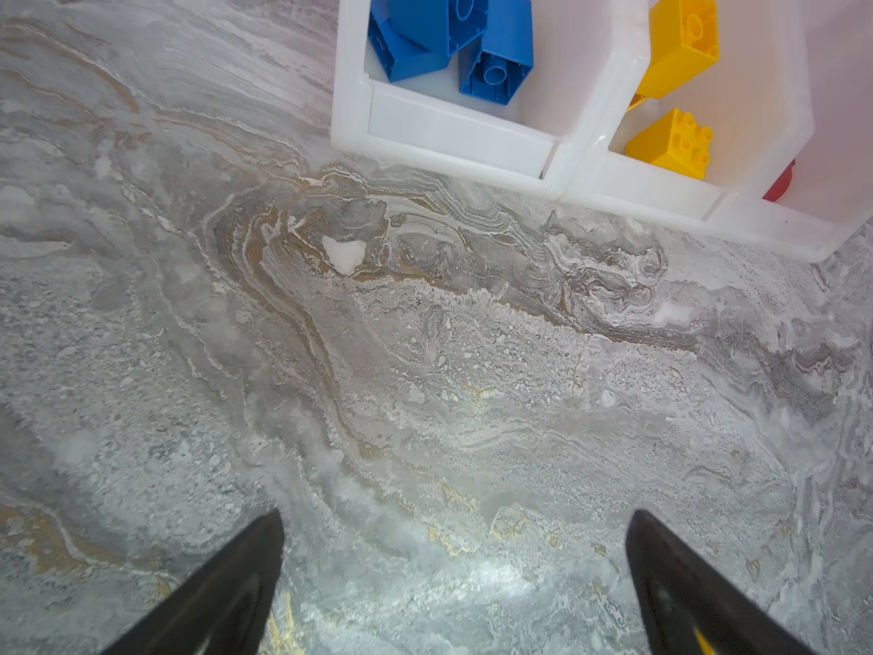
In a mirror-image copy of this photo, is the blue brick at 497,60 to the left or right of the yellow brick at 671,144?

right

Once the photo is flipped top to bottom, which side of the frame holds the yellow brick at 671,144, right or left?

right

